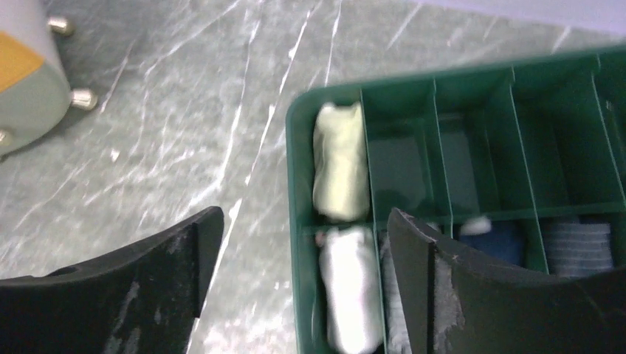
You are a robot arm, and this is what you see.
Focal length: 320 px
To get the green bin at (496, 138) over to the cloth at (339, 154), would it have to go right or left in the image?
left

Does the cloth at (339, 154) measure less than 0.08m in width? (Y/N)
Y

